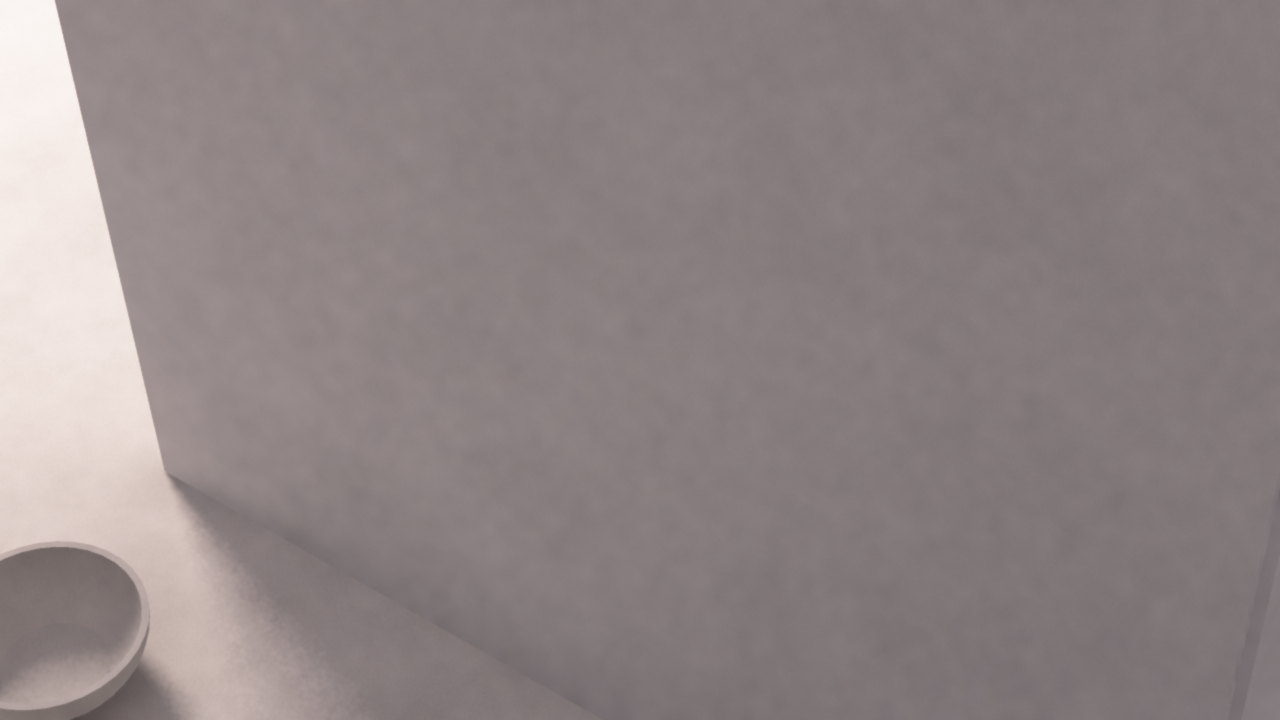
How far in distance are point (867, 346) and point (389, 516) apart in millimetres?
307

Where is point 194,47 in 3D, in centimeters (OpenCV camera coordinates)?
(-15.6, -11.0, 92.5)

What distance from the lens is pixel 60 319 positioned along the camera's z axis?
3.984 ft

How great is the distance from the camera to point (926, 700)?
90.3 centimetres

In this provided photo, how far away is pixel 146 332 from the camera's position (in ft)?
3.54

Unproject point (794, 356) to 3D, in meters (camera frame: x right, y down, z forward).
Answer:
(0.049, -0.001, 0.828)

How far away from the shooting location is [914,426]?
814 millimetres

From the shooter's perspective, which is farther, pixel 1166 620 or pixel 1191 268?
pixel 1166 620

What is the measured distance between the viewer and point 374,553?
3.537 ft

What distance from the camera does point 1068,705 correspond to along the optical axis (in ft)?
2.81

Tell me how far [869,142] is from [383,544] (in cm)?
38.9

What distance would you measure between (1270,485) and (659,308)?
0.703ft

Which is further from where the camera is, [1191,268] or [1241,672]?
[1241,672]

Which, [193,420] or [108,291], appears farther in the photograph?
[108,291]

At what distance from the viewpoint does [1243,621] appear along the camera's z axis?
777 mm

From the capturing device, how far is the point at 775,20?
73.8 centimetres

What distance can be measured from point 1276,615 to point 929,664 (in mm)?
138
